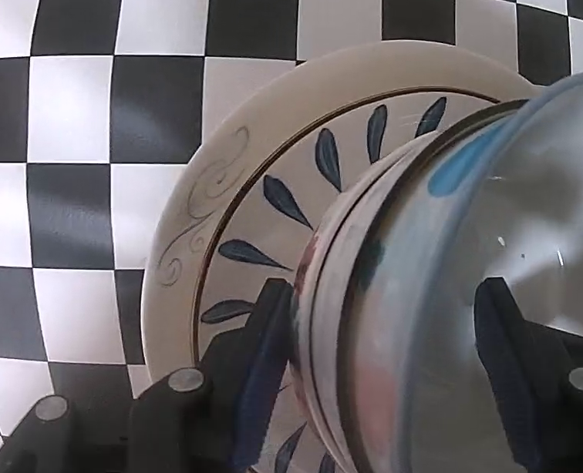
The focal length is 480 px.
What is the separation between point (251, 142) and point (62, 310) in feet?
0.35

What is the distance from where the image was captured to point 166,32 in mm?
164

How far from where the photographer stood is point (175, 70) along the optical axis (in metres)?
0.17

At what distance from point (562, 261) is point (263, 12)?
142 millimetres

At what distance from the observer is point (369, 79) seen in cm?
14.0

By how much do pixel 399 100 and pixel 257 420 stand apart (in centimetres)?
10.6

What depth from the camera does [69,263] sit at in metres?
0.17

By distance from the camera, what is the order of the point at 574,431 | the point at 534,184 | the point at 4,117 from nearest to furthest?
the point at 574,431
the point at 534,184
the point at 4,117

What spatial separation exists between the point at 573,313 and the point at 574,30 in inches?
6.09

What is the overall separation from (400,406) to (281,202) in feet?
0.28

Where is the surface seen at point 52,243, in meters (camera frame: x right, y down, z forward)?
(-0.094, 0.006, 0.171)

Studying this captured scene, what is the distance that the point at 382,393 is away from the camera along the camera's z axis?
8.1 centimetres

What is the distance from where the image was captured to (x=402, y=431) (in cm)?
7.5

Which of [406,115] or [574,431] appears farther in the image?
[406,115]

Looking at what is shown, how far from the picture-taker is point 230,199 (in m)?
0.14

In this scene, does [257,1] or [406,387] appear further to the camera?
[257,1]

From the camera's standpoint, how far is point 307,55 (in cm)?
17.5

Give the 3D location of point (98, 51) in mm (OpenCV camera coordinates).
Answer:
(-76, -66, 160)

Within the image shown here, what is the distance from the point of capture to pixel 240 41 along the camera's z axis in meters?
0.17

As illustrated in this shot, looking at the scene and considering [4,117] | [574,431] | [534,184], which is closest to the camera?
[574,431]

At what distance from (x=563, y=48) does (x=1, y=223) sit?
272 millimetres

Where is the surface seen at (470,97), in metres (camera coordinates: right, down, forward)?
(0.060, -0.047, 0.147)
